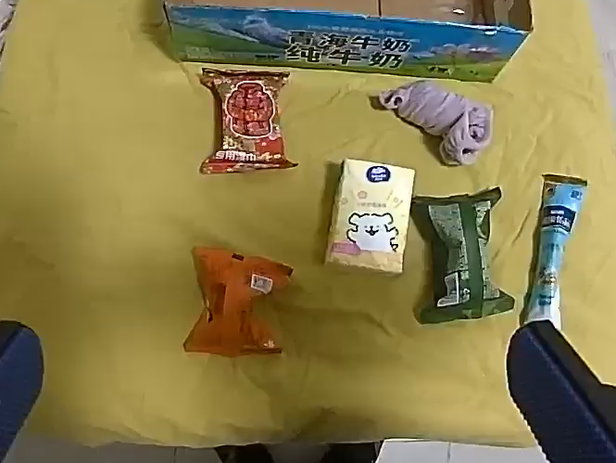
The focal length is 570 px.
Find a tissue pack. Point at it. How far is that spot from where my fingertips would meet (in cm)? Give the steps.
Where the fingertips would meet: pixel (271, 304), depth ≈ 13.1 cm
Tissue pack: pixel (369, 217), depth ≈ 46.7 cm
Ahead = object depth - fingertip depth = 46.7 - 13.1 = 33.6 cm
Right of the fingertips ≈ 8.1 cm
Down from the fingertips ≈ 1.6 cm
Straight-line distance = √(ahead² + right² + down²) = √(33.6² + 8.1² + 1.6²) = 34.6 cm
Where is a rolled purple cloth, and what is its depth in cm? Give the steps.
Position in the image: (440, 117)
Edges: (409, 84), (483, 149)
Size in the image = √((483 - 409)² + (149 - 84)²) = 98 px
Real size ≈ 9.2 cm
Depth = focal length · real size / size in the image = 570 · 9.2 / 98 = 53.5 cm
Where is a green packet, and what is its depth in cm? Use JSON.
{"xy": [459, 256], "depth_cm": 44.7}
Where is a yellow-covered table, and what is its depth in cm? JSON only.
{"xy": [100, 83], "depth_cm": 55.1}
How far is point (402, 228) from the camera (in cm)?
46.6
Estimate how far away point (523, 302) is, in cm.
47.2
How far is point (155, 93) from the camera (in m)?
0.547
